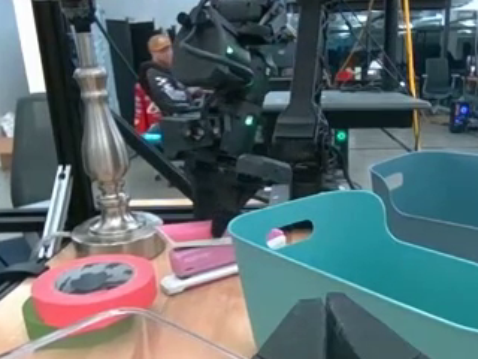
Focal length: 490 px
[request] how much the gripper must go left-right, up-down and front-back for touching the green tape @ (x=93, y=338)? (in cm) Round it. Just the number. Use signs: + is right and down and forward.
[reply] (-19, 20, 30)
